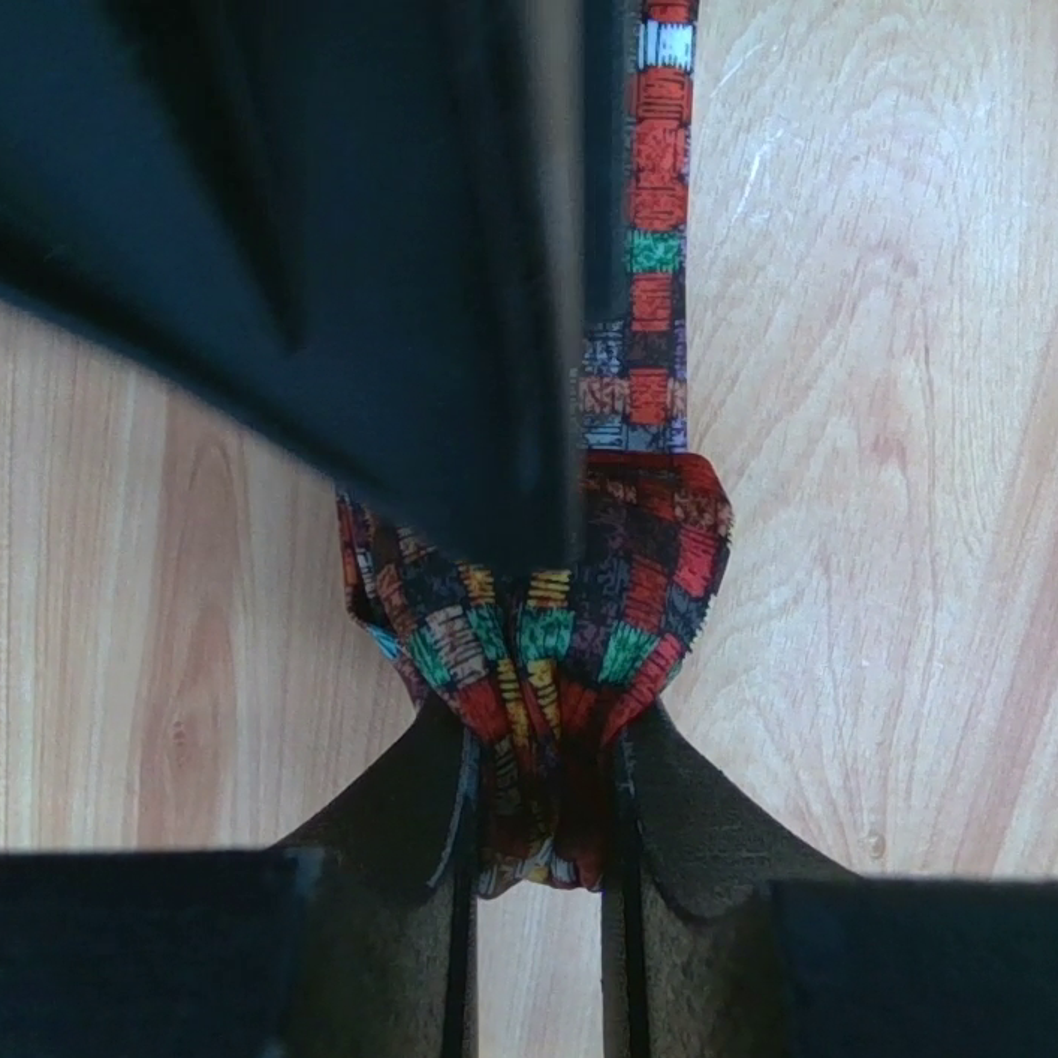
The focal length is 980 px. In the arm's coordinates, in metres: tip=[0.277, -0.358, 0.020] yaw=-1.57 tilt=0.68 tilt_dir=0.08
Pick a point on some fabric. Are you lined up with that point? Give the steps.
Fabric: pixel (549, 648)
Going straight down, the gripper lands at: (560, 647)
Error right in the picture ≈ 0.002 m
Error up in the picture ≈ 0.015 m
Picture right, in the arm's axes = (cos(yaw), sin(yaw)) = (cos(-1.57), sin(-1.57)) = (0.001, -1.000)
Picture up, in the arm's axes = (-sin(yaw), cos(yaw)) = (1.000, 0.001)
Move = error right × picture right + error up × picture up = 0.002 × (0.001, -1.000) + 0.015 × (1.000, 0.001) = (0.015, -0.002) m
Target = tip + move = (0.277, -0.358) + (0.015, -0.002) = (0.292, -0.360) m
Distance to move = √(0.015² + (-0.002)²) = 0.015 m
Lined up (within 0.02 m)? 0.015 < 0.02, so yes
